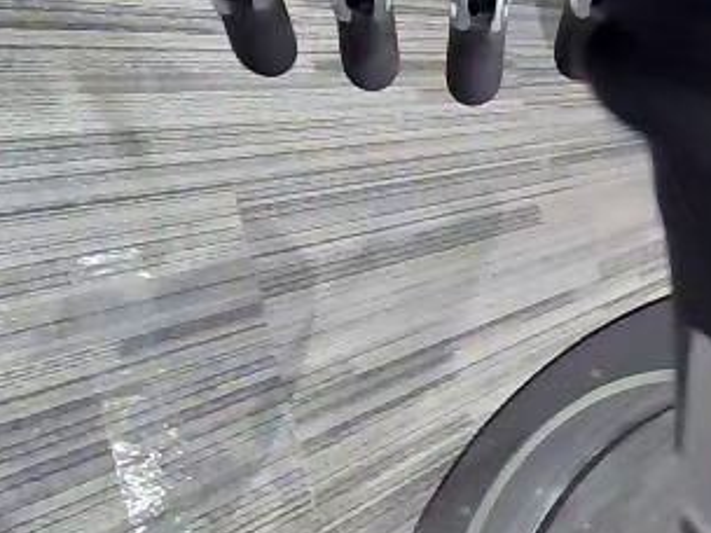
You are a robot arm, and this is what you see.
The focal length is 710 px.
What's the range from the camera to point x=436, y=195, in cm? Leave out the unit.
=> 79
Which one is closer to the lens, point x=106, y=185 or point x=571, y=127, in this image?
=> point x=106, y=185
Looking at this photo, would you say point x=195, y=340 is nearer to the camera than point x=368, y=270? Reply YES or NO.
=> YES.
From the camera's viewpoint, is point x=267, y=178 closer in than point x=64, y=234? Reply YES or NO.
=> NO.
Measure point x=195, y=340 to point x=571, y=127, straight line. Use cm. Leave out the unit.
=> 61
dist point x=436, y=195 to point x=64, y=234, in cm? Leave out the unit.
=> 38
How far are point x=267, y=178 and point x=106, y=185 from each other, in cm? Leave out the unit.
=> 14
